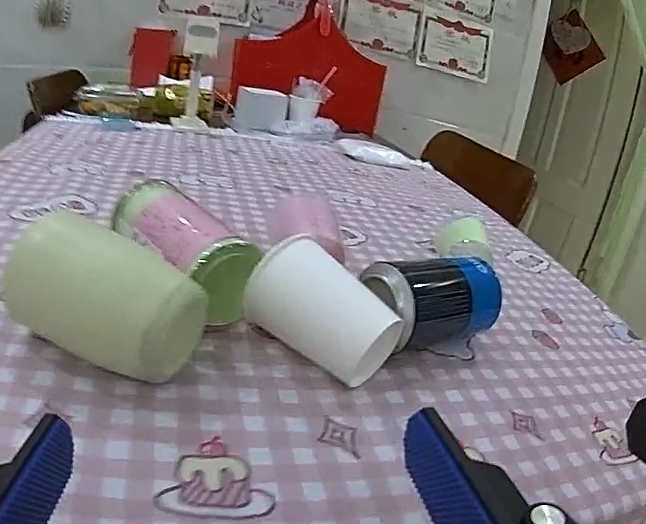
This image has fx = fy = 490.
For this image, determine the depth of the white cup seen at (321, 304). 30 centimeters.
What's the camera depth reading for the spot at pixel (628, 95)? 197 centimeters.
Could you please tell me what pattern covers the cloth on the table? The cloth has a pink and white checked pattern with printed cakes and other small drawings.
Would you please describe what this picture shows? Several cups and cans lie on their sides on a covered table in a room, with chairs around it, certificates on the wall behind and blue gripper fingers at the bottom edge.
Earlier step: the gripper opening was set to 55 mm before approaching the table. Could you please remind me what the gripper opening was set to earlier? 55 mm
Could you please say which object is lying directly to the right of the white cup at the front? A black and blue can with a silver end is lying directly to its right.
Please tell me the depth of the spot at pixel (631, 148) as seen from the camera. 202 centimeters.
Which object has the greater depth, the spot at pixel (200, 401) or the spot at pixel (545, 395)? The spot at pixel (545, 395).
